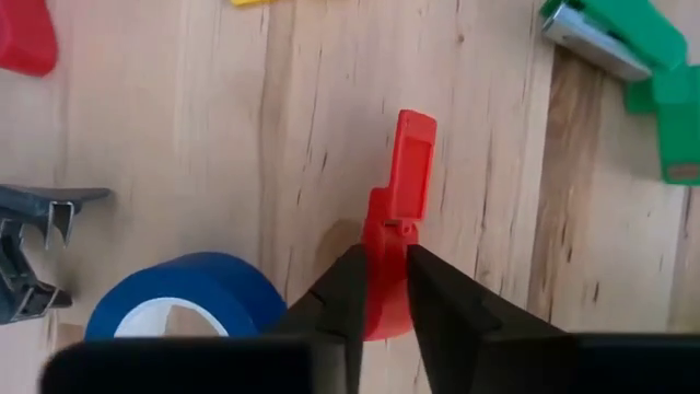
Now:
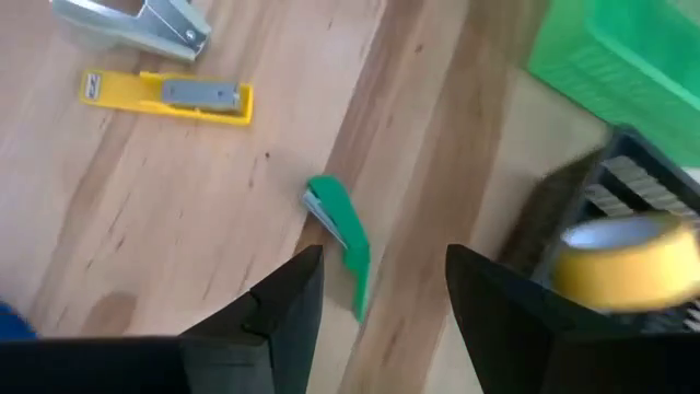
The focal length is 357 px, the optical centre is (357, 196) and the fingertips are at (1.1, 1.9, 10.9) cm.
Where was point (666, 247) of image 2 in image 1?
out of view
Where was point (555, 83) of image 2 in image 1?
out of view
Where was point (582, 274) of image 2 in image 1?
out of view
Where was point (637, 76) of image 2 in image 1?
out of view
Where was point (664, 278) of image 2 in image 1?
out of view
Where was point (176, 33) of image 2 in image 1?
out of view
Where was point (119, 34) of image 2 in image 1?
out of view
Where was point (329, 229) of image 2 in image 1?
[613, 52]
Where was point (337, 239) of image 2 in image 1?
[628, 66]
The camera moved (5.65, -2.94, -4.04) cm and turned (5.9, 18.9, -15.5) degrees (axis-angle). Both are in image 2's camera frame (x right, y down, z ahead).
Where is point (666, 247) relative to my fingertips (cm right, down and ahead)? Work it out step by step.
In image 1: out of view, so can't triangulate
Estimated depth ≈ 14.7 cm
Right of the camera ≈ 12.9 cm
Down from the camera ≈ 2.2 cm
Offset = (right, down, depth) - fingertips = (12.9, 2.2, 14.7) - (1.1, 1.9, 10.9) = (11.8, 0.3, 3.8) cm
Between the fingers? no
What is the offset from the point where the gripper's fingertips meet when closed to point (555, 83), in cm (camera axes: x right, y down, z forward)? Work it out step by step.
In image 1: out of view, so can't triangulate
Estimated depth ≈ 20.1 cm
Right of the camera = (x - centre x) × depth / focal length = (555 - 357) × 20.1 / 357 = 11.1 cm
Down from the camera = (y - centre y) × depth / focal length = (83 - 196) × 20.1 / 357 = -6.4 cm
Offset = (right, down, depth) - fingertips = (11.1, -6.4, 20.1) - (1.1, 1.9, 10.9) = (10.0, -8.3, 9.2) cm
Between the fingers? no
